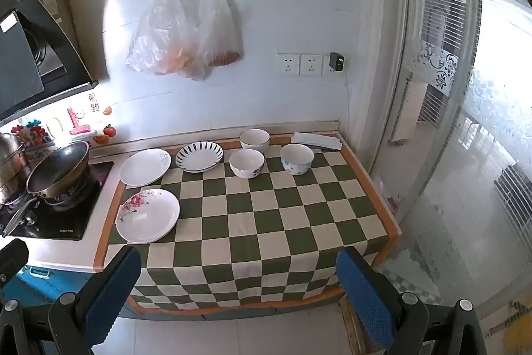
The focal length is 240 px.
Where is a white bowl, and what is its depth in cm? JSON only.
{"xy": [247, 163], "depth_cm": 80.5}
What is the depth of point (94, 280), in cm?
7.2
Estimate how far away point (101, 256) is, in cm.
56.6
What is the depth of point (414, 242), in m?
0.674
